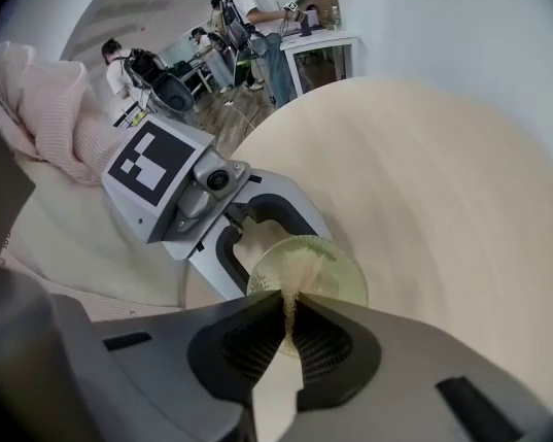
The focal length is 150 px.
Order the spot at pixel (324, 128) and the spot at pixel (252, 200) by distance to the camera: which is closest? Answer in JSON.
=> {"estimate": "spot at pixel (252, 200)"}
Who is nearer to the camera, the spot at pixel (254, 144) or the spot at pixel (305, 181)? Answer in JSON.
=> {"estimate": "spot at pixel (305, 181)"}
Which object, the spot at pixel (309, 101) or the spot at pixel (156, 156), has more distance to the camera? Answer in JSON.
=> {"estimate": "spot at pixel (309, 101)"}
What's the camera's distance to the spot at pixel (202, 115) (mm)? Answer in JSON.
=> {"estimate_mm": 2378}
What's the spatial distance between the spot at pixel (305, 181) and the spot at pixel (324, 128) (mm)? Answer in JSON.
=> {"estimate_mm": 130}
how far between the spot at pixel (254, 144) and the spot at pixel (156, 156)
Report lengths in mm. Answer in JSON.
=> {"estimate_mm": 242}
